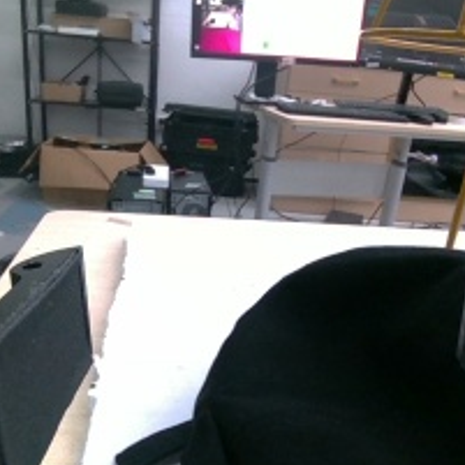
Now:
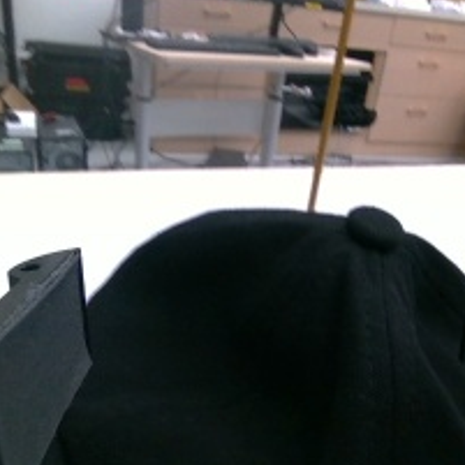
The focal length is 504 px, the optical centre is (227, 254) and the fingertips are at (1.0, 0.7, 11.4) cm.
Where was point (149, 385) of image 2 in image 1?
[294, 396]
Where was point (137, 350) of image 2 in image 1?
[283, 366]
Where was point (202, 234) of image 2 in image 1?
[352, 265]
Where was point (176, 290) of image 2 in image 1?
[322, 316]
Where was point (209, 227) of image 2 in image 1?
[359, 259]
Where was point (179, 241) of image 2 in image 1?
[329, 271]
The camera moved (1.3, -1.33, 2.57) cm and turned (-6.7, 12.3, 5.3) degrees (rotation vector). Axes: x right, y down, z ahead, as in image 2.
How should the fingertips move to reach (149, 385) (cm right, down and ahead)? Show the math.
Same point in image 1: (294, 396)
Lens distortion: small
With the camera's turn undone = (294, 396) rotated by (6.7, -12.3, -5.3) degrees = (195, 332)
Parallax in y = 332 − 385 = -53 px
Pixels from centre = 332 − 254 = 78 px
Depth = (focal length × move down − pixels from centre × move ahead) / parallax = (504 × (-1.33) − 78 × 2.57) / (-53) = (-670.32 − 200.46) / (-53) = -870.78 / (-53) = 16.4 cm
Right of the camera = (x − centre x) × depth / focal length = (149 − 227) × 16.4 / 504 = -2.5 cm
Down from the camera = (y − centre y) × depth / focal length = (385 − 254) × 16.4 / 504 = 4.3 cm
From the fingertips = (right, down, depth) − fingertips = (-2.5, 4.3, 16.4) − (1.0, 0.7, 11.4) = (-3.5, 3.6, 5.0) cm
Would the fingertips close on that exact spot? no
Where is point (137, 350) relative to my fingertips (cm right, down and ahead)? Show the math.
Same point in image 1: (283, 366)
Lens distortion: small
With the camera's turn undone = (283, 366) rotated by (6.7, -12.3, -5.3) degrees = (182, 305)
Parallax in x = 182 − 137 = 45 px
Pixels from centre = 182 − 227 = -45 px
Depth = (focal length × move right − pixels from centre × move ahead) / parallax = (504 × 1.3 − (-45) × 2.57) / 45 = (655.2 − (-115.65)) / 45 = 770.85 / 45 = 17.1 cm
Right of the camera = (x − centre x) × depth / focal length = (137 − 227) × 17.1 / 504 = -3.1 cm
Down from the camera = (y − centre y) × depth / focal length = (350 − 254) × 17.1 / 504 = 3.3 cm
From the fingertips = (right, down, depth) − fingertips = (-3.1, 3.3, 17.1) − (1.0, 0.7, 11.4) = (-4.1, 2.6, 5.7) cm
Would the fingertips close on that exact spot? no
